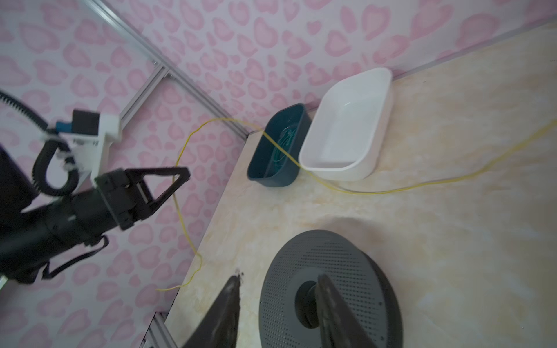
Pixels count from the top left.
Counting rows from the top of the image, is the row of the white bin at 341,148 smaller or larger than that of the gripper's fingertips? The row number is smaller for the white bin at 341,148.
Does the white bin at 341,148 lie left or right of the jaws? Right, I think.
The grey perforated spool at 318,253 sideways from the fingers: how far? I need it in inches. From here, 2.6 inches right.
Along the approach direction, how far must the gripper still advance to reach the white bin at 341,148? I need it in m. Close to 0.381 metres.
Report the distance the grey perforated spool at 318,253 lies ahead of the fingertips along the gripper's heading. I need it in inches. I'd say 6.2 inches.
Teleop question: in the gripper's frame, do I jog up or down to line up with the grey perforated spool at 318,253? It's down in the gripper's frame.
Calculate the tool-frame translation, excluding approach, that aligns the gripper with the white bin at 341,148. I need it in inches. It's 6.3 inches right and 2.7 inches down.
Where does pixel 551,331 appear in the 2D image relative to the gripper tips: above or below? In the 2D image, pixel 551,331 is below the gripper tips.
